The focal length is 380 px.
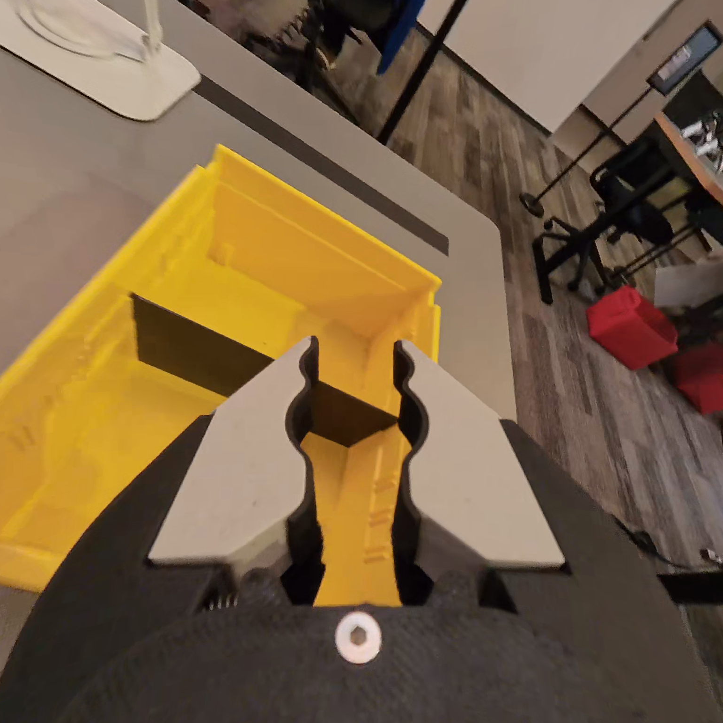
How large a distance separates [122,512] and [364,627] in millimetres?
49

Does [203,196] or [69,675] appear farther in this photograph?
[203,196]

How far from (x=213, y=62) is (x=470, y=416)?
2.138ft

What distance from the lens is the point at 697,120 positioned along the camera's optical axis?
6.956ft

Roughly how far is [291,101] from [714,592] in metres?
1.640

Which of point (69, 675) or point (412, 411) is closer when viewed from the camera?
point (69, 675)

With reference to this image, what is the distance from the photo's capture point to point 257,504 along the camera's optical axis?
70 millimetres

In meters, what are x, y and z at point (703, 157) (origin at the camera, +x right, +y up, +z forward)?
(1.616, 0.954, 1.856)

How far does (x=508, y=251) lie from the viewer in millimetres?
2416

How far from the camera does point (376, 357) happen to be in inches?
15.14

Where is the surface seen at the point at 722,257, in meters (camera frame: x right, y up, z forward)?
(2.783, 0.784, 2.988)

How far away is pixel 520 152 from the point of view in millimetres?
3604

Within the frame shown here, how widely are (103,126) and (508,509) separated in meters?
0.496

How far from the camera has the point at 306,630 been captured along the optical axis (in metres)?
0.048

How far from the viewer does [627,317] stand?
220.6cm

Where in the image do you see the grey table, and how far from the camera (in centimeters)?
(29, 182), 31.4 centimeters

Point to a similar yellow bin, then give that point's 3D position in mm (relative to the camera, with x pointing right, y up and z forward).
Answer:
(68,416), at (-166, -32, 210)

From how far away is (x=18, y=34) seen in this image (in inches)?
15.02
